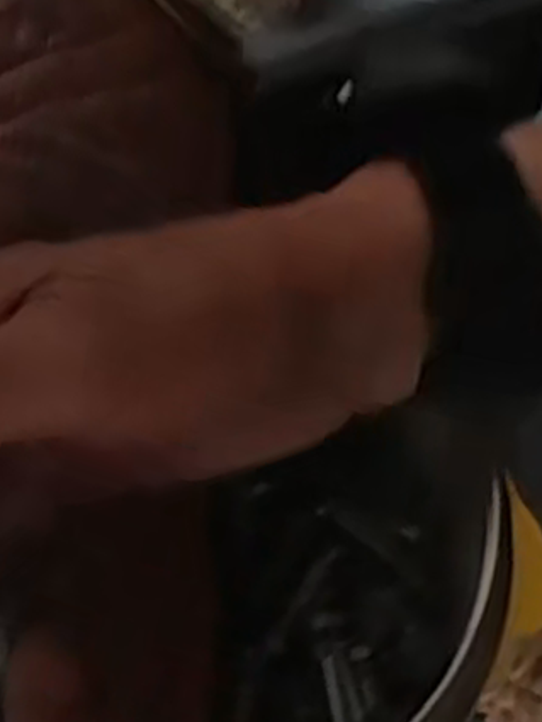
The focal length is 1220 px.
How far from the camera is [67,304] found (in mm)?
219

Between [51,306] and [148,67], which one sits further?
[148,67]

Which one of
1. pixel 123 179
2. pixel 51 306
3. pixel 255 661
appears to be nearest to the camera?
pixel 51 306

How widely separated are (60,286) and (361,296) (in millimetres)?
57

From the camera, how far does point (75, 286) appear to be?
22.2 centimetres

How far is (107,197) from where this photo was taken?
1.259 feet

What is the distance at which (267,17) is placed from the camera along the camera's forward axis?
43.0cm

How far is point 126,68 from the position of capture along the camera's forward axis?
408 millimetres

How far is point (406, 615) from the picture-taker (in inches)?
20.84

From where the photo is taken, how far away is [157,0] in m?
0.423

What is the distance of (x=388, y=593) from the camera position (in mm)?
531

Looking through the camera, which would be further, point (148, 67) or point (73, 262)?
point (148, 67)

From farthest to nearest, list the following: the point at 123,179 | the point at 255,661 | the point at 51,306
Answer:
the point at 255,661 > the point at 123,179 > the point at 51,306

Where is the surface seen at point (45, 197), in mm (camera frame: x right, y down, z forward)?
(-68, -49, 373)

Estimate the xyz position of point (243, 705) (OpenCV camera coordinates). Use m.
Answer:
(-0.011, 0.147, 0.507)

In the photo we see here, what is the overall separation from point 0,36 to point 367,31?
168mm

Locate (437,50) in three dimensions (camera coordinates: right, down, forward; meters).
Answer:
(0.036, -0.066, 0.268)

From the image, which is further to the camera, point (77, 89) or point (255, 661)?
point (255, 661)

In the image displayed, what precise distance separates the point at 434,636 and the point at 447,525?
0.161ft

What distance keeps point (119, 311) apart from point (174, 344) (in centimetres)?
1.1

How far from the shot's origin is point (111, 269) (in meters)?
0.228

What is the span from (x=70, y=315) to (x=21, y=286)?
1.5 centimetres
